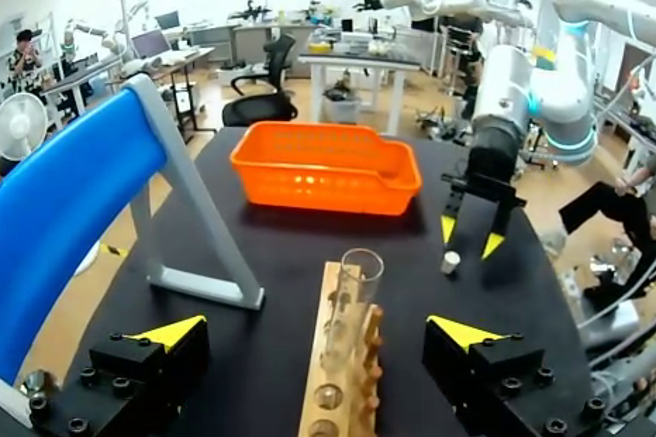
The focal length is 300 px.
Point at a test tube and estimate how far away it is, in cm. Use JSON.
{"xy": [361, 274], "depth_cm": 15.0}
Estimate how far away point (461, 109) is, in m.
2.154
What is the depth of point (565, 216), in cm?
126.4
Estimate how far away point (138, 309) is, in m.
0.332
